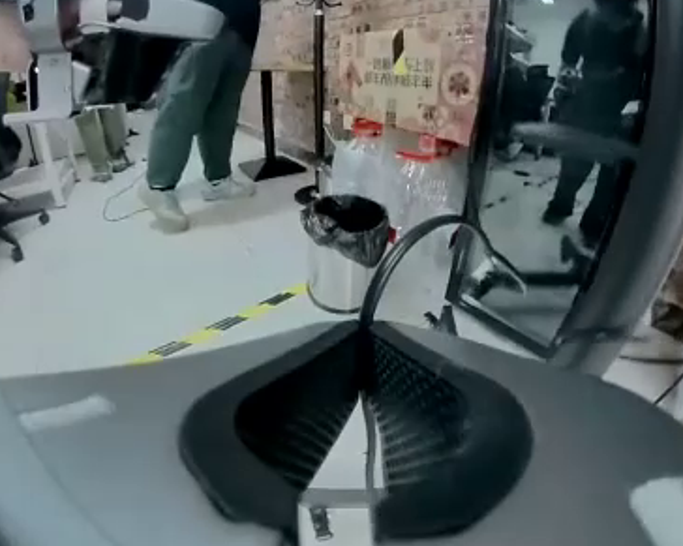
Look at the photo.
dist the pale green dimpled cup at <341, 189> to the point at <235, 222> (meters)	pale green dimpled cup not found
the point at <256, 314> ↔ the point at <378, 10> distance (meters)	1.374
the person at <201, 60> depth estimate (meters)	0.863
spatial distance the point at <618, 132> to the point at <222, 156> (meters)	1.550
